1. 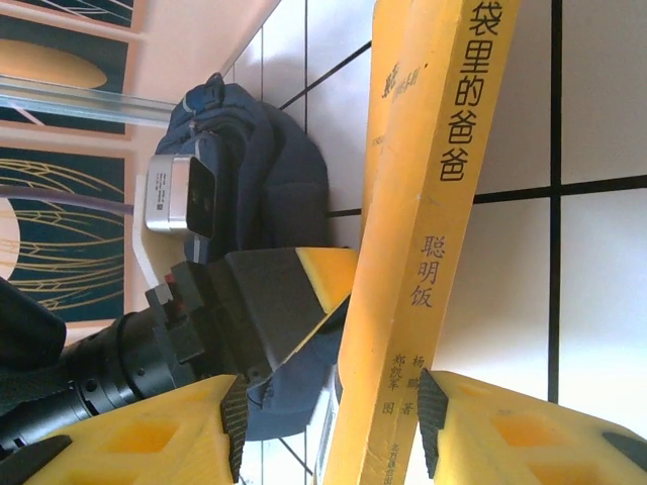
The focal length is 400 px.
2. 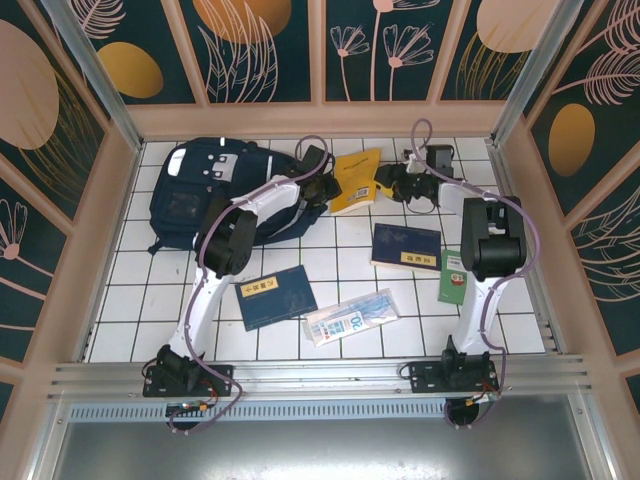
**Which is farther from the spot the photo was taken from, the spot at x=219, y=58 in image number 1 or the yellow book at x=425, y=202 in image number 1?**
The spot at x=219, y=58 in image number 1

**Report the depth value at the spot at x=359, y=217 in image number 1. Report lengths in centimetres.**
Approx. 25.1 cm

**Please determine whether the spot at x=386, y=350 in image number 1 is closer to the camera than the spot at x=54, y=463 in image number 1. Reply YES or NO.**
NO

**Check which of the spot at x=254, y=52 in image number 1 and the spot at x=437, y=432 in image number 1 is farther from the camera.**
The spot at x=254, y=52 in image number 1

